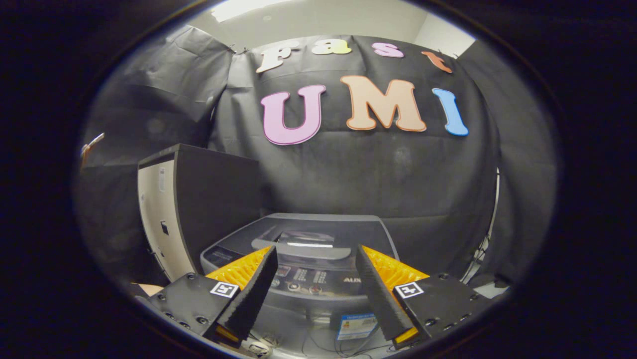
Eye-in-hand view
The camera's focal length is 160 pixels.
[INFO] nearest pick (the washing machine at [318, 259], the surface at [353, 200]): The washing machine at [318, 259]
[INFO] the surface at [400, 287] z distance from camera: 6.4 centimeters
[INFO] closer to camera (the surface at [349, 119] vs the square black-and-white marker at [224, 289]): The square black-and-white marker at [224, 289]
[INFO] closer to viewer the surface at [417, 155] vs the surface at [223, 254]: The surface at [223, 254]
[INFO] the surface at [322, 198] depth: 61.2 centimeters
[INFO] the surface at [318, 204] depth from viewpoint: 61.6 centimeters
